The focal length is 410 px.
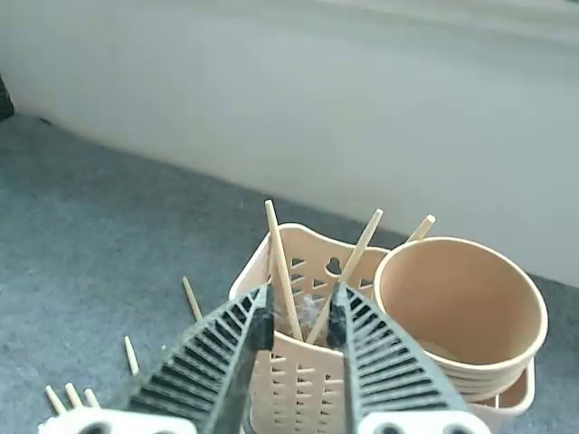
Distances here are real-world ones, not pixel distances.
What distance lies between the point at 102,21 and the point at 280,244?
435 mm

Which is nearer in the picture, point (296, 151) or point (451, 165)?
point (451, 165)

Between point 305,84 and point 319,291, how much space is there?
248mm

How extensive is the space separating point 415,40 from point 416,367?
0.34 m

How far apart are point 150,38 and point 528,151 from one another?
1.421 ft

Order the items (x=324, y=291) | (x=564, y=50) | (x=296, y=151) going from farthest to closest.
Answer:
(x=296, y=151) → (x=564, y=50) → (x=324, y=291)

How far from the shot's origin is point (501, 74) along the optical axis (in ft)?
1.14

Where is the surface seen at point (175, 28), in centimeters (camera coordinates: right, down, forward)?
(-14.2, -21.6, 46.7)

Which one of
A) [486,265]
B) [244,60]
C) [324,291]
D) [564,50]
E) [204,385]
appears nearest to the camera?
[204,385]

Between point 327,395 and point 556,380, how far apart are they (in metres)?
0.25

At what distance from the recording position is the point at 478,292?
21.8cm

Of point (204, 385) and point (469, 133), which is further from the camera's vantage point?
point (469, 133)

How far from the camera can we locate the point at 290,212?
516mm

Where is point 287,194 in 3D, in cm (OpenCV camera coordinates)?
(-1.6, -3.0, 54.2)

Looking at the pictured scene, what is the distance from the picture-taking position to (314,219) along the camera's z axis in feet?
1.67

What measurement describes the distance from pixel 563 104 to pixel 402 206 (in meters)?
0.18

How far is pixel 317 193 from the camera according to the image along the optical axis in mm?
519

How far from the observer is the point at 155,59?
507 mm

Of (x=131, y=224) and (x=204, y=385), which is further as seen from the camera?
(x=131, y=224)

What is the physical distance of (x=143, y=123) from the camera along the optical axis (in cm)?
58.6

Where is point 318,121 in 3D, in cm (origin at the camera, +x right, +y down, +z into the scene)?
(2.2, -10.7, 45.7)

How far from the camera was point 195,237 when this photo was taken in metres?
0.47

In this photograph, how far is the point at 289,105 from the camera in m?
0.46
